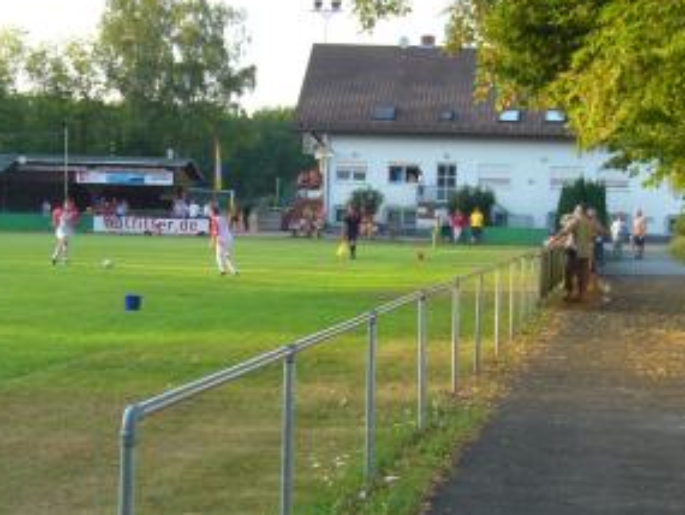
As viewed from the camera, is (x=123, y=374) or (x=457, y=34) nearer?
(x=123, y=374)

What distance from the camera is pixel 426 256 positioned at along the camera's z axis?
5515 centimetres

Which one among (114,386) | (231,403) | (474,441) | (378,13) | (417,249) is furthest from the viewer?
(417,249)

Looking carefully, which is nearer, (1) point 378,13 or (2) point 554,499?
(2) point 554,499

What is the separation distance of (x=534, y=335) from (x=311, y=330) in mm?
3506

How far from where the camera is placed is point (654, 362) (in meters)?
19.8

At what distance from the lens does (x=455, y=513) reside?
387 inches

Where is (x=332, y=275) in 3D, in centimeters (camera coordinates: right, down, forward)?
(-24, 44, 3924)

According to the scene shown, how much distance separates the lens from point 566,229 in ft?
106

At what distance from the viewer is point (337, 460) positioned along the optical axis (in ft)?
37.6

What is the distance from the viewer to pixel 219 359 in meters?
17.7

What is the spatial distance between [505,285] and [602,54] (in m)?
3.75

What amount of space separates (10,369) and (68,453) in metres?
5.37

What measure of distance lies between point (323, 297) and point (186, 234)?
46.9 metres

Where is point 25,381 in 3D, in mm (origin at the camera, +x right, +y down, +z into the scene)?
(-3113, 1214, 15616)

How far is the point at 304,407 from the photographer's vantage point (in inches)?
564

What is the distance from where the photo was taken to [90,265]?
40144 millimetres

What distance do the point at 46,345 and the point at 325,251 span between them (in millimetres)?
38348

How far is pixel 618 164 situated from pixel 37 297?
66.3 feet

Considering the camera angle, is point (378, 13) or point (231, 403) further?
point (378, 13)

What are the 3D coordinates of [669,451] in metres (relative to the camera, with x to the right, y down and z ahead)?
(2.52, 1.50, 12.61)

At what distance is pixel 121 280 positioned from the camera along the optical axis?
111ft

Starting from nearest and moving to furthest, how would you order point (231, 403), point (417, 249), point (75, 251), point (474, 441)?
point (231, 403) → point (474, 441) → point (75, 251) → point (417, 249)
